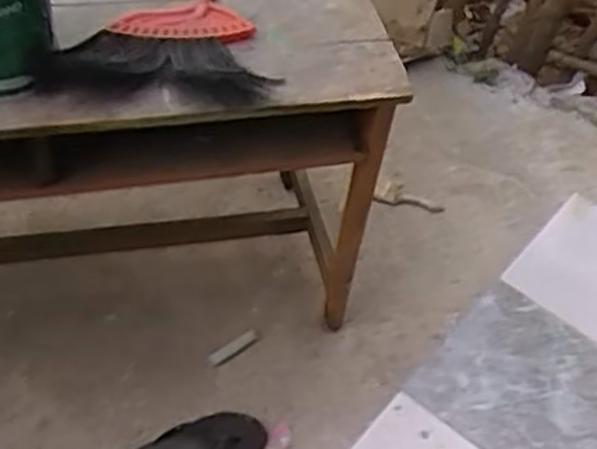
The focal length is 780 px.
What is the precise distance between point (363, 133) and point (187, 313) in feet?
2.257

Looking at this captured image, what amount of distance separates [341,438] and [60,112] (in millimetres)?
842

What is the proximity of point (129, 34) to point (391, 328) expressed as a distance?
2.850 ft

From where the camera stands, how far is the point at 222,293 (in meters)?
1.790

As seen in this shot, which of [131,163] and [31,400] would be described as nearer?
[131,163]

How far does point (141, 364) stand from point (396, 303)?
1.948 feet

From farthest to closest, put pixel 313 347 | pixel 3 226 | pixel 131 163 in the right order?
pixel 3 226 → pixel 313 347 → pixel 131 163

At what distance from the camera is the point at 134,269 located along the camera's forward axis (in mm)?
1746

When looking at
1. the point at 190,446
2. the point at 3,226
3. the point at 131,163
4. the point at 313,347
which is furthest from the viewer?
the point at 3,226

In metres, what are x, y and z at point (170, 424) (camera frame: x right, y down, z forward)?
(-0.256, 0.402, 1.564)

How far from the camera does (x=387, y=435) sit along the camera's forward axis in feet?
5.043

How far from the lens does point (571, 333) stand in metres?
1.724

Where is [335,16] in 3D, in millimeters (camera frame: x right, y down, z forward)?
(62, -350, 1325)

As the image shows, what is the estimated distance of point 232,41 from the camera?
1.242 metres

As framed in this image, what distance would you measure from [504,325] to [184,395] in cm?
70.4

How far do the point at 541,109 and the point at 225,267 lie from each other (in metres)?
1.078

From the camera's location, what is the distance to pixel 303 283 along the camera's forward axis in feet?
6.001

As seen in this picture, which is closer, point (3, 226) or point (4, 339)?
point (4, 339)

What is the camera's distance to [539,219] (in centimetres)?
199.4

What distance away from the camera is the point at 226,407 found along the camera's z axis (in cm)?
160.1

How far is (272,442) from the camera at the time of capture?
154.7cm

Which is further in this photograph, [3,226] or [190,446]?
[3,226]

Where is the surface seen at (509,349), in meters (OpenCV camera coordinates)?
(0.454, 0.269, 1.664)
